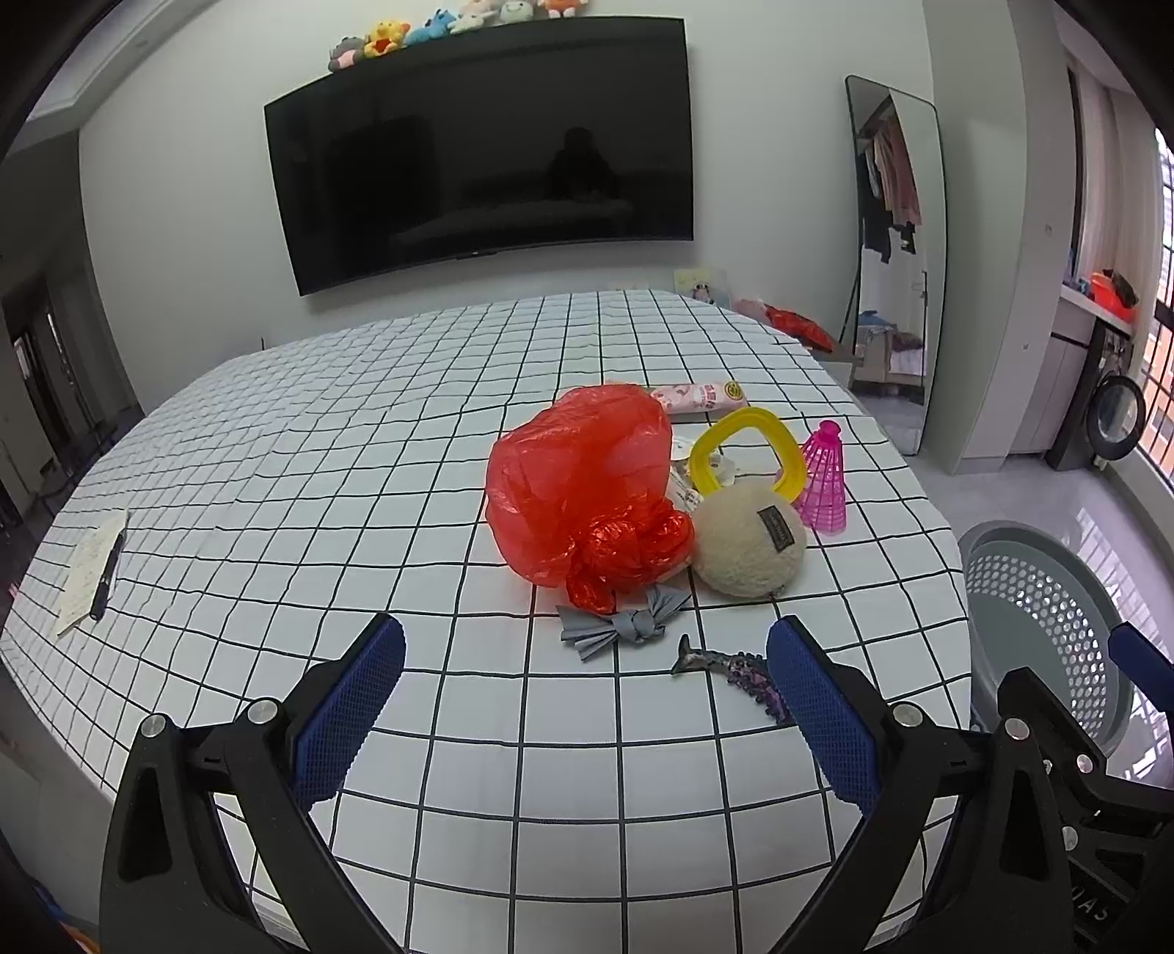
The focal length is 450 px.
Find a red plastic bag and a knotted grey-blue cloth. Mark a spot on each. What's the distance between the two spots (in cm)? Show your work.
Red plastic bag: pixel (577, 511), depth ≈ 21.1 cm
Knotted grey-blue cloth: pixel (588, 630), depth ≈ 22.2 cm
Offset across the image ≈ 6.1 cm
Depth offset = 22.2 − 21.1 = 1.1 cm
Total distance = √(offset across the image² + depth offset²) = √(6.1² + 1.1²) = 6.2 cm
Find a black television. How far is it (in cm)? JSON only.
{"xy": [486, 140], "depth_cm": 103.5}
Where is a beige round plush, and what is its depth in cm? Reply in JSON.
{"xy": [752, 538], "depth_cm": 22.0}
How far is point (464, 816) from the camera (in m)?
0.159
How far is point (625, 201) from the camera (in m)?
1.183
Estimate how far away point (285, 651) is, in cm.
22.6
